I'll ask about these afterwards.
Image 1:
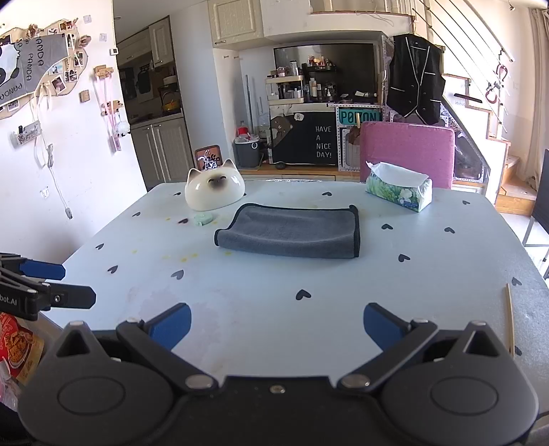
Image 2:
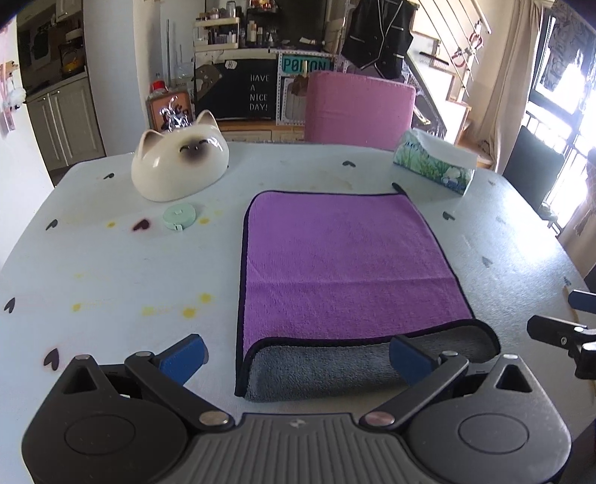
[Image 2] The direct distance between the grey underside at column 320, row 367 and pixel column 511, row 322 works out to 0.9 feet.
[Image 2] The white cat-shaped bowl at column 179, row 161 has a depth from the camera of 1.3 feet.
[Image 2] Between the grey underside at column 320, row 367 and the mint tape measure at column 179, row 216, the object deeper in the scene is the mint tape measure.
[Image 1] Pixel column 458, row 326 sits 1.0 feet from the camera.
